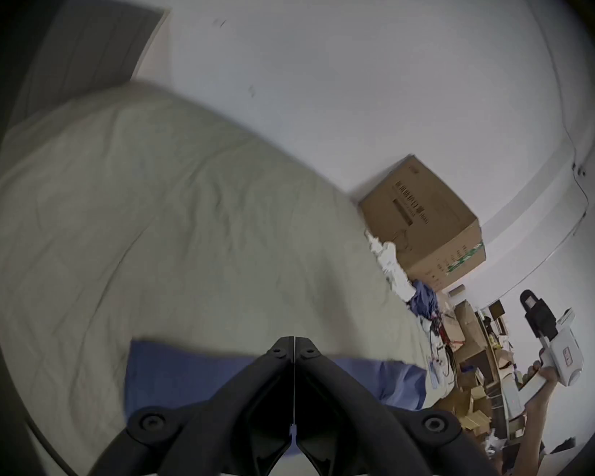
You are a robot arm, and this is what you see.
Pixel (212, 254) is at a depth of 32.7 cm.
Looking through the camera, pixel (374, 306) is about 59.0 cm away.
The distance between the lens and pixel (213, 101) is 78.1 cm.
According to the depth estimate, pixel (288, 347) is 9.2 cm from the camera.
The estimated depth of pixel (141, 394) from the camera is 13.2 cm.
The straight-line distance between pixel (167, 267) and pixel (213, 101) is 89.0 cm.
